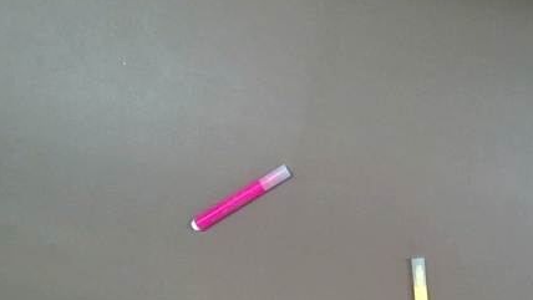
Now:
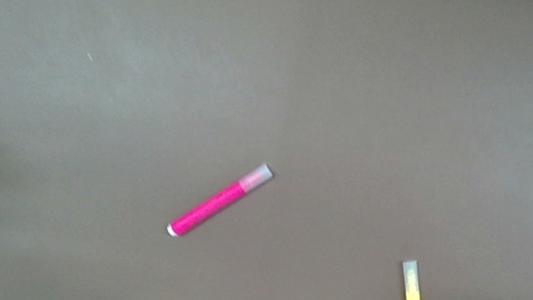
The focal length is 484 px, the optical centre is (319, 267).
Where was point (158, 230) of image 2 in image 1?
[181, 226]
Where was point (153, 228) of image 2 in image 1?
[176, 223]
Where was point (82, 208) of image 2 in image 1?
[112, 203]
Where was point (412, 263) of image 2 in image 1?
[420, 259]
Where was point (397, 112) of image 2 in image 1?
[408, 118]
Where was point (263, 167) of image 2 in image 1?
[282, 167]
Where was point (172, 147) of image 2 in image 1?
[198, 147]
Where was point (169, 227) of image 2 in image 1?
[193, 222]
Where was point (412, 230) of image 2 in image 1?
[421, 229]
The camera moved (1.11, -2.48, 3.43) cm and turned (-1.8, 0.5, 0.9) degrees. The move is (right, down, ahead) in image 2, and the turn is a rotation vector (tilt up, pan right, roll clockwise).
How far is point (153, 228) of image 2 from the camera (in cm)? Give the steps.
Match in image 1: (176, 223)
Lens distortion: small
Corrected for the turn = (176, 223) rotated by (1.8, -0.5, -0.9) degrees = (170, 210)
Shift in y = 210 - 228 = -18 px
Pixels from centre = 210 - 267 = -57 px
Depth = (focal length · move down - pixels from centre · move ahead) / shift = (484 · (-2.48) - (-57) · 3.43) / (-18) = (-1200.32 - (-195.51)) / (-18) = -1004.81 / (-18) = 55.8 cm
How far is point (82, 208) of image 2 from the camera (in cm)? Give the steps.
Match in image 1: (112, 203)
Lens distortion: small
Corrected for the turn = (112, 203) rotated by (1.8, -0.5, -0.9) degrees = (105, 191)
Shift in x = 105 - 82 = 23 px
Pixels from centre = 105 - 319 = -214 px
Depth = (focal length · move right - pixels from centre · move ahead) / shift = (484 · 1.11 - (-214) · 3.43) / 23 = (537.24 - (-734.02)) / 23 = 1271.26 / 23 = 55.3 cm
